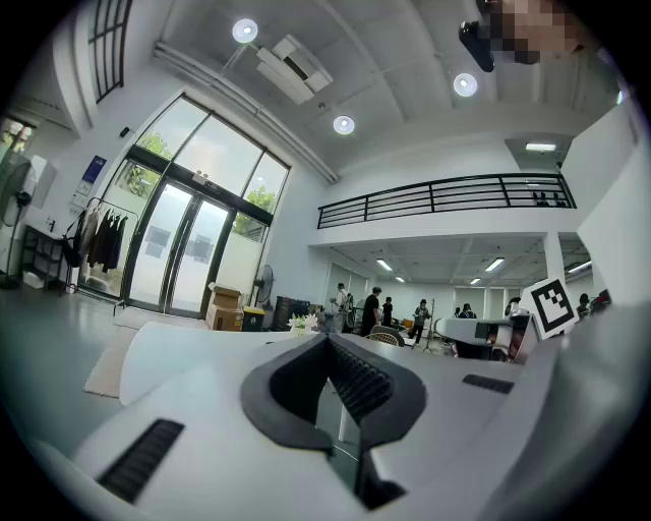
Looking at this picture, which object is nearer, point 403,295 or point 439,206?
point 439,206

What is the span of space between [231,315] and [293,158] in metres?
4.14

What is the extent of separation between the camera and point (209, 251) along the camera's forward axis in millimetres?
2610

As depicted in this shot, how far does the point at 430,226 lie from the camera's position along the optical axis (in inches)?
94.82

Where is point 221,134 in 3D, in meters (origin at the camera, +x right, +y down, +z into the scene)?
(-2.377, -2.864, 2.516)

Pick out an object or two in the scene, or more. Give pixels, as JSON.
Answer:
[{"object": "table", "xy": [174, 351]}]

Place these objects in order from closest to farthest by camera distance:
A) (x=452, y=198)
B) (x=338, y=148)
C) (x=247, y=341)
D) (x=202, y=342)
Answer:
(x=202, y=342) → (x=247, y=341) → (x=452, y=198) → (x=338, y=148)

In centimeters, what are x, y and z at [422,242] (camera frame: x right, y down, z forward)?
(222.0, -40.1, 317.0)

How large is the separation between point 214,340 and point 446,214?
3385 mm

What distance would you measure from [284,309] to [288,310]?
0.12 m

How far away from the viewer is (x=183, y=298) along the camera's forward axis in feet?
7.25

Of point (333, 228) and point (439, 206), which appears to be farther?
point (333, 228)

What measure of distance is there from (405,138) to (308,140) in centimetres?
277.9

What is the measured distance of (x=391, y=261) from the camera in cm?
476.4

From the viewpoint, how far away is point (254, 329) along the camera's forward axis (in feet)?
7.95

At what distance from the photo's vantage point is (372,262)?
208.92 inches

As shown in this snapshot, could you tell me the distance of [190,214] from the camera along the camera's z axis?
2298 mm

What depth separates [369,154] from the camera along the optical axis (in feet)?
12.94
